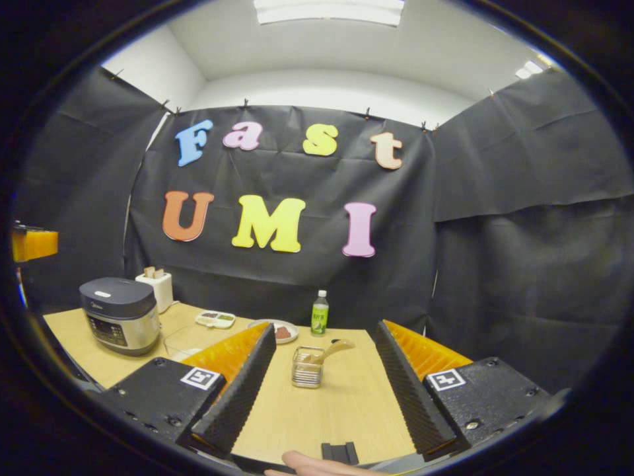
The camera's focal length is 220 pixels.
<question>Camera distance of point (392, 201), in cm?</question>
<answer>104.7 cm</answer>
<question>what is distance of point (244, 118) to the camera
Report lengths in cm.</question>
<answer>109.1 cm</answer>
<question>what's the real distance point (321, 130) to point (392, 201)
Report lengths in cm.</question>
<answer>63.5 cm</answer>
<question>At what distance from the camera does point (251, 160) appear, in cm?</question>
<answer>108.2 cm</answer>
<question>Report the depth value at point (321, 130). Report lengths in cm.</question>
<answer>111.9 cm</answer>
<question>Could you estimate how far point (335, 201) is from the camera, in cm?</question>
<answer>108.6 cm</answer>
<question>Looking at this photo, what's the depth of point (184, 272), in cm?</question>
<answer>97.1 cm</answer>
<question>Give the depth of point (376, 268) relative to the camera. Report lengths in cm.</question>
<answer>103.4 cm</answer>
